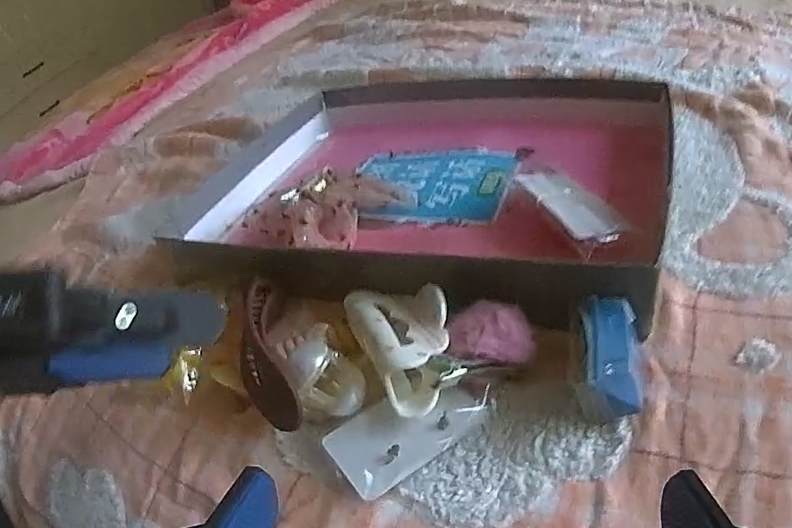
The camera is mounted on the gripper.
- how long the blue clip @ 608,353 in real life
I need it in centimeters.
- I make the blue clip @ 608,353 about 5.1 cm.
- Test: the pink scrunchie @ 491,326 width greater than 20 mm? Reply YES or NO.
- YES
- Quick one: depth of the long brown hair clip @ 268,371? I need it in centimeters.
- Roughly 22.4 cm from the viewpoint.
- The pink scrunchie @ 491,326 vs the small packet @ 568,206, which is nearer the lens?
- Should be the pink scrunchie.
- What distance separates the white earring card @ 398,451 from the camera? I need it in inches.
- 8.7 in.
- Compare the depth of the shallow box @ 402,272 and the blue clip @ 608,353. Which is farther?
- The shallow box is further away.
